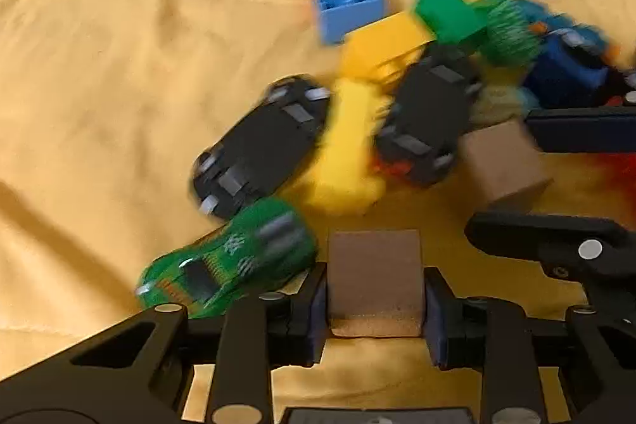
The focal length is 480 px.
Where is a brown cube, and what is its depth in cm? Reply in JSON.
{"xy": [372, 277], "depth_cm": 13.5}
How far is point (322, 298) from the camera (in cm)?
12.8
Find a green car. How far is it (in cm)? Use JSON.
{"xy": [227, 265], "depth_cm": 13.9}
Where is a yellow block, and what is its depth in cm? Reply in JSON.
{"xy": [347, 151], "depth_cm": 16.7}
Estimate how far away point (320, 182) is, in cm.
16.0
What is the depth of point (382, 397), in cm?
14.2
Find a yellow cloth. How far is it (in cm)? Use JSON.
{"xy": [91, 37], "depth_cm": 19.8}
